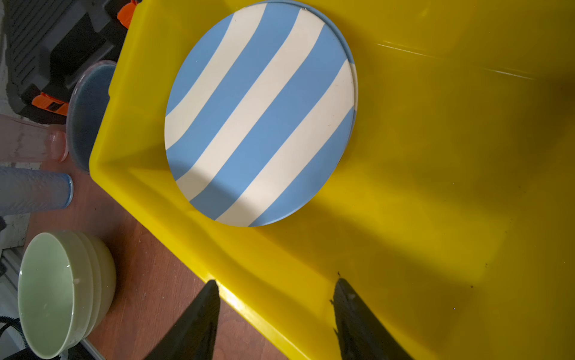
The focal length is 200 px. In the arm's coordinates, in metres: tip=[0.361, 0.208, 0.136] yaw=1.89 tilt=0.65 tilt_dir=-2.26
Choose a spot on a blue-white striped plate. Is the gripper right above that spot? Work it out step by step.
Blue-white striped plate: at (262, 103)
Spot straight below the gripper: (318, 236)
Error right in the image ~ -0.045 m
Error up in the image ~ 0.123 m
Image right, in the arm's axes = (cos(yaw), sin(yaw)) = (cos(1.89), sin(1.89)) = (-0.314, 0.949)
Image up, in the arm's axes = (-sin(yaw), cos(yaw)) = (-0.949, -0.314)
Move = error right * image right + error up * image up = -0.045 * (-0.314, 0.949) + 0.123 * (-0.949, -0.314) = (-0.103, -0.081) m
New position = tip + move = (0.361, 0.208) + (-0.103, -0.081) = (0.258, 0.127) m
Length of the move = sqrt((-0.103)**2 + (-0.081)**2) = 0.131 m
Lined up (within 0.02 m)? 0.131 >= 0.02, so no
